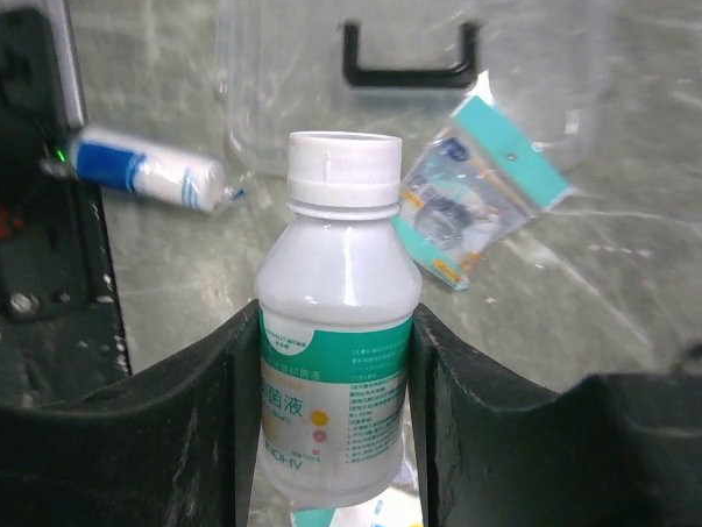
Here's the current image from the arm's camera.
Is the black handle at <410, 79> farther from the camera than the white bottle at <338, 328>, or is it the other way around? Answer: the black handle
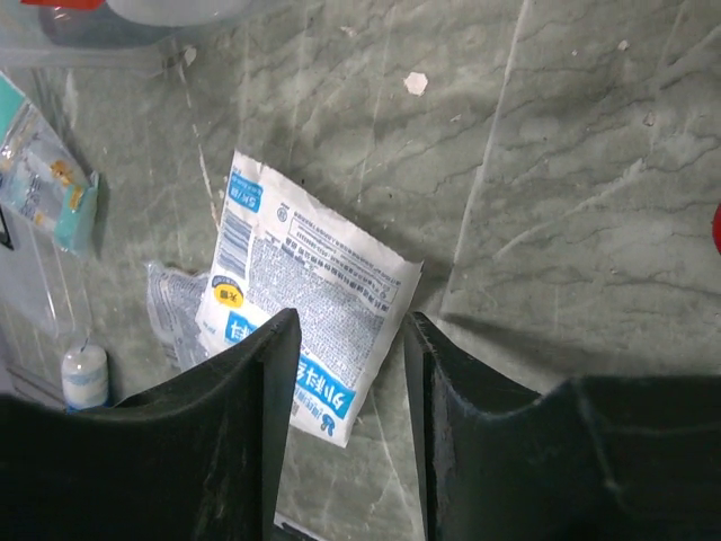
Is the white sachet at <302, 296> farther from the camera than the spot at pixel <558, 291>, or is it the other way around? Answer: the white sachet at <302, 296>
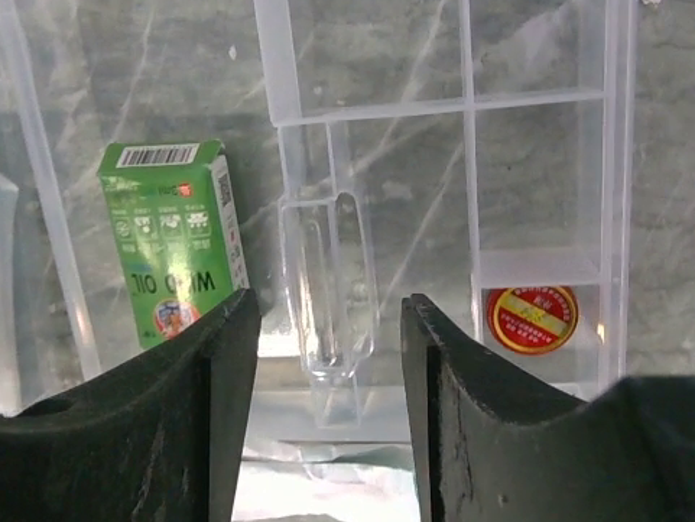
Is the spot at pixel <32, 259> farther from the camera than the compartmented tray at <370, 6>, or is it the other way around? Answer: the spot at pixel <32, 259>
